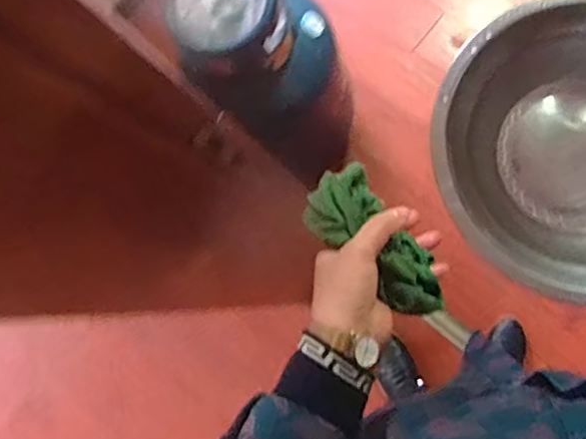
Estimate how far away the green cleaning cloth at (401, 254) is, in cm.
47.2
